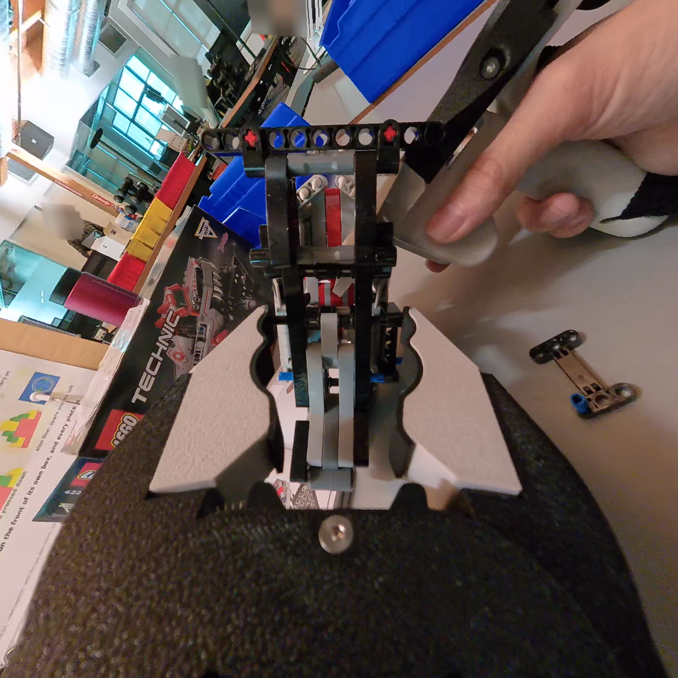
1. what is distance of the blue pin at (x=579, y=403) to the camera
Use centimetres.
approx. 12.2 centimetres
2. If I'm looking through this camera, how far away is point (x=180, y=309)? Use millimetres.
approx. 279 millimetres
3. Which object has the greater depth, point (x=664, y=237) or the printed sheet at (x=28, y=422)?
the printed sheet at (x=28, y=422)
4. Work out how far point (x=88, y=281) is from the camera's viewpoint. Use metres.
approx. 0.416 metres
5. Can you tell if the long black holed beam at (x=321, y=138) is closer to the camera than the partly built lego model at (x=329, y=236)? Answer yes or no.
yes
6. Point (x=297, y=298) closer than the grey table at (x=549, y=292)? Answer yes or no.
yes
